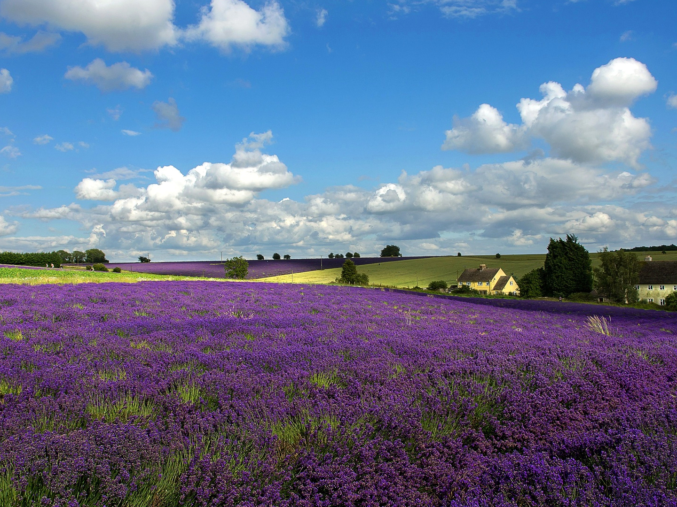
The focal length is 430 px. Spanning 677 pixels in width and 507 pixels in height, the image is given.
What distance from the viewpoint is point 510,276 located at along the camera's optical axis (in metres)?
73.2

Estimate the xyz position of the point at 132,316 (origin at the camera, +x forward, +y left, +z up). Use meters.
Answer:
(7.87, 3.84, -1.18)

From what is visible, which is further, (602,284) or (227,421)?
(602,284)

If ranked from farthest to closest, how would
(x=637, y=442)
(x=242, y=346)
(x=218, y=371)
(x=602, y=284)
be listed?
1. (x=602, y=284)
2. (x=242, y=346)
3. (x=218, y=371)
4. (x=637, y=442)

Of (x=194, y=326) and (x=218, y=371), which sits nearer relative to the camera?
(x=218, y=371)

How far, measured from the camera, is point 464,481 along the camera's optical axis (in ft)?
8.99

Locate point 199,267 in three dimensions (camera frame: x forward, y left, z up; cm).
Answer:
(6723, 2209, -234)

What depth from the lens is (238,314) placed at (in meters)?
8.87

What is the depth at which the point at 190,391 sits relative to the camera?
3477 millimetres

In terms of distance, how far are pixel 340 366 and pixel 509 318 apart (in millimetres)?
10288

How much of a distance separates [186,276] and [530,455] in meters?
48.7

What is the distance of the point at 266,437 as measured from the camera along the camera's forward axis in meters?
2.81

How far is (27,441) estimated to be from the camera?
97.4 inches

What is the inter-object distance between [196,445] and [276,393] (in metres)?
0.93

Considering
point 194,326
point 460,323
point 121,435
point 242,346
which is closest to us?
point 121,435

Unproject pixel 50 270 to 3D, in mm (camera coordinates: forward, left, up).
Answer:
(44789, 30632, -1814)

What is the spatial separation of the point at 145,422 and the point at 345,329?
163 inches

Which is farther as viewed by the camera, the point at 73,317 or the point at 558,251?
the point at 558,251

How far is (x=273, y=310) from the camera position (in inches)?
385

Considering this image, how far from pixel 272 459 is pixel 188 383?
1344mm

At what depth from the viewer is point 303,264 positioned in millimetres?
78722

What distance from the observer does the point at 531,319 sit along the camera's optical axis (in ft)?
44.4

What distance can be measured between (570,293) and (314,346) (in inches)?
2727
